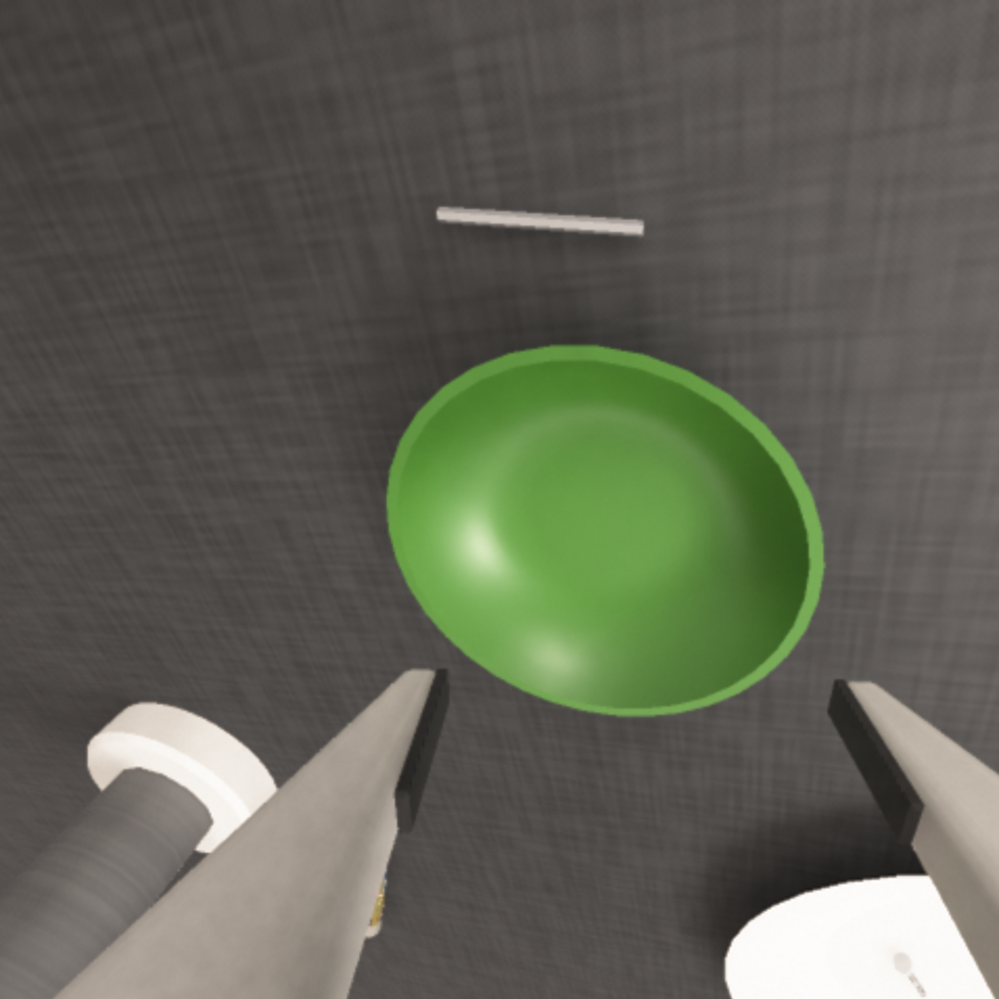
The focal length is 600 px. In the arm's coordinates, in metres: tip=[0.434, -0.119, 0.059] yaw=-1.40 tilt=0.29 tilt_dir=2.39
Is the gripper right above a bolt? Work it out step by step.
Bolt: at (908, 966)
Where the gripper would land: (680, 486)
Offset right in the picture ≈ 0.113 m
Offset up in the picture ≈ -0.194 m
Picture right, in the arm's axes = (cos(yaw), sin(yaw)) = (cos(-1.40), sin(-1.40)) = (0.170, -0.985)
Picture up, in the arm's axes = (-sin(yaw), cos(yaw)) = (0.985, 0.170)
Move = offset right × picture right + offset up × picture up = 0.113 × (0.170, -0.985) + (-0.194) × (0.985, 0.170) = (-0.172, -0.144) m
Target = tip + move = (0.434, -0.119) + (-0.172, -0.144) = (0.262, -0.263) m
Distance to move = √((-0.172)² + (-0.144)²) = 0.224 m
Lined up (within 0.02 m)? 0.224 ≥ 0.02, so no
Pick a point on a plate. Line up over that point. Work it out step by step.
Plate: at (857, 949)
Where the gripper would land: (680, 486)
Offset right in the picture ≈ 0.097 m
Offset up in the picture ≈ -0.202 m
Picture right, in the arm's axes = (cos(yaw), sin(yaw)) = (cos(-1.40), sin(-1.40)) = (0.170, -0.985)
Picture up, in the arm's axes = (-sin(yaw), cos(yaw)) = (0.985, 0.170)
Move = offset right × picture right + offset up × picture up = 0.097 × (0.170, -0.985) + (-0.202) × (0.985, 0.170) = (-0.182, -0.130) m
Target = tip + move = (0.434, -0.119) + (-0.182, -0.130) = (0.252, -0.249) m
Distance to move = √((-0.182)² + (-0.130)²) = 0.224 m
Lined up before moving (within 0.02 m)? 0.224 ≥ 0.02, so no
